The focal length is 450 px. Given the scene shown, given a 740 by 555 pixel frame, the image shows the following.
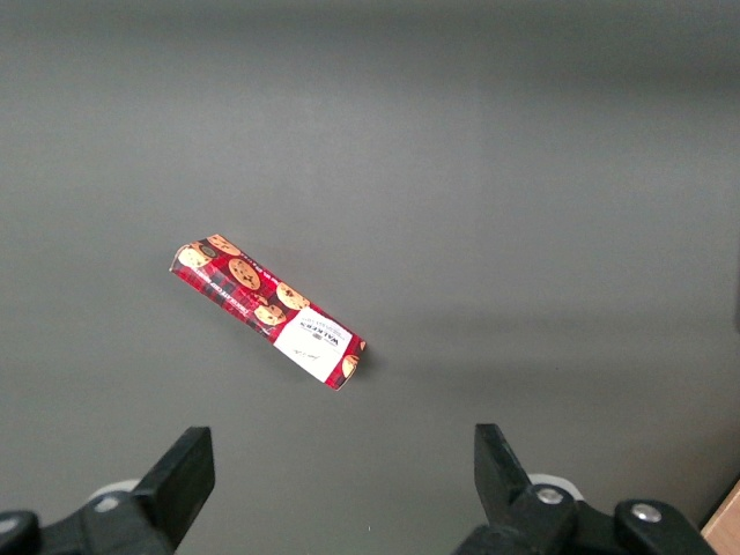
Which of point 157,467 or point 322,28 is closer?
point 157,467

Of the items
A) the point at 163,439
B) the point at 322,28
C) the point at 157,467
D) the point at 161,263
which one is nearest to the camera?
the point at 157,467

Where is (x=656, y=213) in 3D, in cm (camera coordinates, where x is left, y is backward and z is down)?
(-34.5, -54.4, -8.6)

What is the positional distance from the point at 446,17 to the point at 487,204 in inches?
8.44

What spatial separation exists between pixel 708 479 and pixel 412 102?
63.4cm

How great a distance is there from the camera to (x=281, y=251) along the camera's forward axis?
21.74 inches

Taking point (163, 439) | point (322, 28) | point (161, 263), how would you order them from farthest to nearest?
1. point (163, 439)
2. point (161, 263)
3. point (322, 28)

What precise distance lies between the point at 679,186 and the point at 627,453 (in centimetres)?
35.2

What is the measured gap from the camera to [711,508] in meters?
0.613

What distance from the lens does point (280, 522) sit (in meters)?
0.621

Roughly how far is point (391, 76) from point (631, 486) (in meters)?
0.623

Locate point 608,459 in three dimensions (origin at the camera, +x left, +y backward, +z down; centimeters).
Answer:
(-31.7, -60.0, 23.7)

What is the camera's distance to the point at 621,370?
1.883ft

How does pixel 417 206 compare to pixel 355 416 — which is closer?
pixel 417 206

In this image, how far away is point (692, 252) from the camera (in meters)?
0.553

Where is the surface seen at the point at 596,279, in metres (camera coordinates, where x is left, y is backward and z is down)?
(-0.277, -0.555, -0.005)

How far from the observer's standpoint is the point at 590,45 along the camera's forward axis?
50.7cm

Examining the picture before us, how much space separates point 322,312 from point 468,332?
0.611ft

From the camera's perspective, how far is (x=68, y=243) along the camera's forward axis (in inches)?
21.66

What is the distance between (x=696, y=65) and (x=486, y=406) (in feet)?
1.556

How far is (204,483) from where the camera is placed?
13.1cm

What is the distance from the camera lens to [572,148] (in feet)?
1.735
